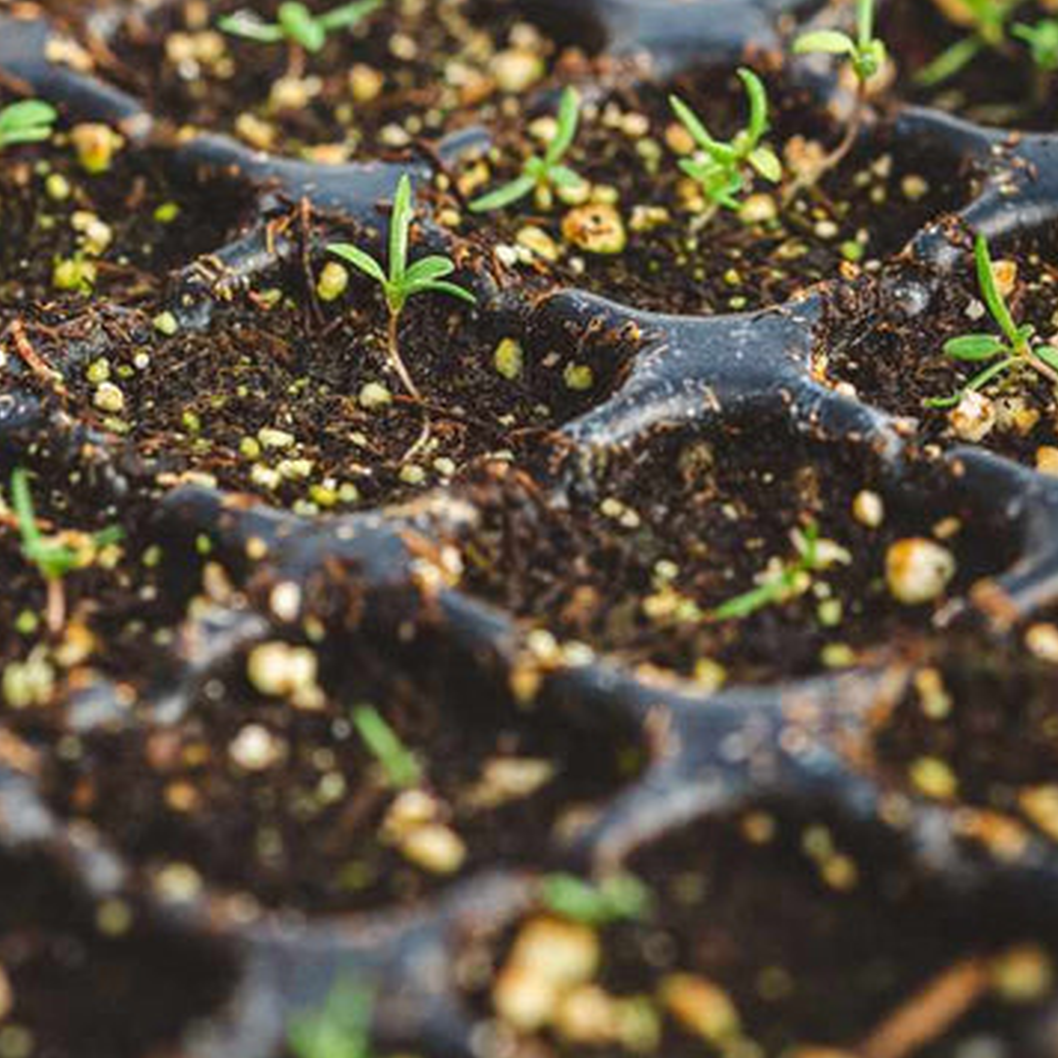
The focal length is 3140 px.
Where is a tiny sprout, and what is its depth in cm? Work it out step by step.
Position in the image: (402, 274)
Edges: (399, 179), (420, 399)
Size in pixels = √((420 - 399)² + (399 - 179)²) = 221 px
True size ≈ 1.6 cm
Distance from the camera = focal length × true size / size in pixels = 3140 × 1.6 / 221 = 22.7 cm
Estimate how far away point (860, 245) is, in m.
0.24
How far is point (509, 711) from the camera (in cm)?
20.5
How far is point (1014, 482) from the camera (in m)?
0.21
